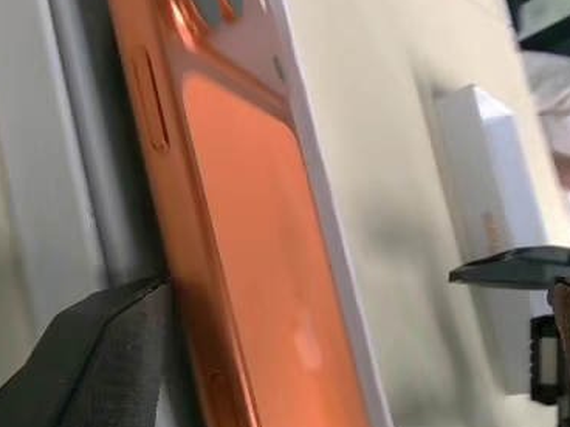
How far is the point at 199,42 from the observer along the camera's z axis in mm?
116

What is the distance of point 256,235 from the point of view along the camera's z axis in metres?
0.116

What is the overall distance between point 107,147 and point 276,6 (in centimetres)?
9.5

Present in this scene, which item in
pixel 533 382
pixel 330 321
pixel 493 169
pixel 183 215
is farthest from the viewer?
pixel 493 169

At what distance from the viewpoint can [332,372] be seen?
14.9cm

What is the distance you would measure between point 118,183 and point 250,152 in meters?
0.027

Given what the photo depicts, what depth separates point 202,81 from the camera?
0.112 m

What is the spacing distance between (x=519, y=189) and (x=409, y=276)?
0.616 ft

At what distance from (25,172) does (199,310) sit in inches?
1.80

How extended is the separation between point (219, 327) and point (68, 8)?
6.9 cm

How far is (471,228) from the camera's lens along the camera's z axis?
380 mm

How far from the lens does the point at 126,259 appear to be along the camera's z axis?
112 millimetres

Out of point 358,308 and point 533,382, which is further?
point 533,382

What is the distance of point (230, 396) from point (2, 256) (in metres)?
0.049

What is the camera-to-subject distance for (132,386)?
82 millimetres

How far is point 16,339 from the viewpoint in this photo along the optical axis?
0.109 m

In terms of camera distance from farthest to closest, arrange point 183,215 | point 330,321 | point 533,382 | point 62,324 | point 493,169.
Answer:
point 493,169
point 533,382
point 330,321
point 183,215
point 62,324

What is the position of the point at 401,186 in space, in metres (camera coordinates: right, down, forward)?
(0.058, -0.013, 0.302)

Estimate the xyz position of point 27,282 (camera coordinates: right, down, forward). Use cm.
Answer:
(-4.8, 1.3, 11.4)

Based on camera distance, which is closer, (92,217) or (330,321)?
(92,217)

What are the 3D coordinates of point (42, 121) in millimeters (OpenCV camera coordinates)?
(-45, -17, 116)

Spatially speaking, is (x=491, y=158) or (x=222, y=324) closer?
(x=222, y=324)

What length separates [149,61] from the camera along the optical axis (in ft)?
0.339
